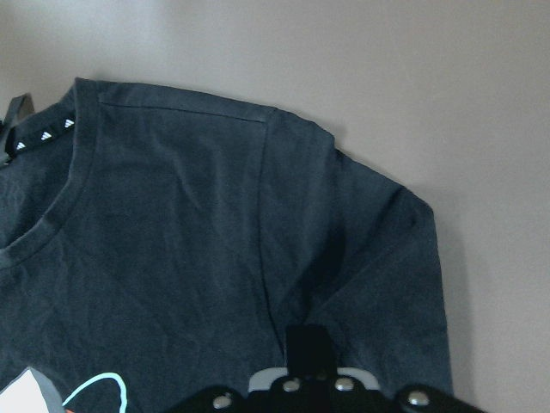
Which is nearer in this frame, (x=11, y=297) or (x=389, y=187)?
(x=389, y=187)

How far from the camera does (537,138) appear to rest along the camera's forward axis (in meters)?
0.21

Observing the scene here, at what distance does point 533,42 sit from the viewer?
0.695ft

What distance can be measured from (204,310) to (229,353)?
0.03 meters

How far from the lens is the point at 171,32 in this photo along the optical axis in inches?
10.04

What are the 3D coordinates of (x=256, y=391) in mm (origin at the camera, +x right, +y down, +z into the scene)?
(-5, 51, 109)

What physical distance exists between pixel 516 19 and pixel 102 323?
0.983 ft

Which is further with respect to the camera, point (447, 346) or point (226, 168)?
point (226, 168)

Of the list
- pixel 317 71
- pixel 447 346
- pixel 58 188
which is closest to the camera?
pixel 447 346

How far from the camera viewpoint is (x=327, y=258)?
0.712 feet

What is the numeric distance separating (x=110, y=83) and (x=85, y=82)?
0.01 metres

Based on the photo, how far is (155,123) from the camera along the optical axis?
0.799ft

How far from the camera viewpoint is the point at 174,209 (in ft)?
0.79

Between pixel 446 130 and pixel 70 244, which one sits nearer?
pixel 446 130

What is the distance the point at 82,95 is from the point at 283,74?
0.13 meters

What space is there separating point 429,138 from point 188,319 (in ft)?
0.58

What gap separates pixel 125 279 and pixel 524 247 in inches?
9.06

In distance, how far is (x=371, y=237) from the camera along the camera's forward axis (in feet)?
0.70

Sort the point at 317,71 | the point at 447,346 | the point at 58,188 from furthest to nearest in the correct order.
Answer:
the point at 58,188, the point at 317,71, the point at 447,346

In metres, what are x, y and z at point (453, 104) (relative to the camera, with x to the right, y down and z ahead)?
(0.099, -0.056, 0.221)

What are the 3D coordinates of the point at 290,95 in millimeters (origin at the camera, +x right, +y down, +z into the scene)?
(9, -64, 235)

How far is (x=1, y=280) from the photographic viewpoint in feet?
0.88

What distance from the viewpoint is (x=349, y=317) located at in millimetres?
210
